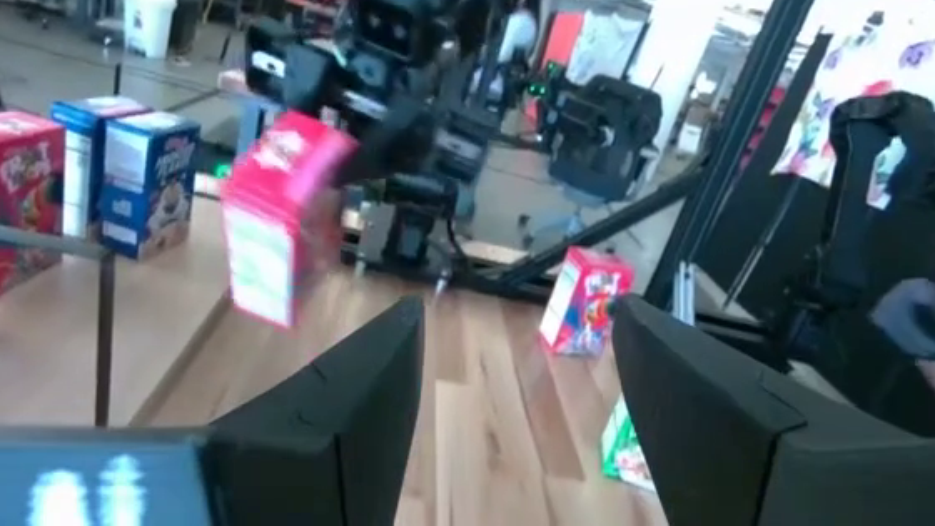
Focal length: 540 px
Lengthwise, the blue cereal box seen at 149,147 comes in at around 134 millimetres.
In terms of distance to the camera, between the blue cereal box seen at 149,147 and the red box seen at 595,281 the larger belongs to the red box.
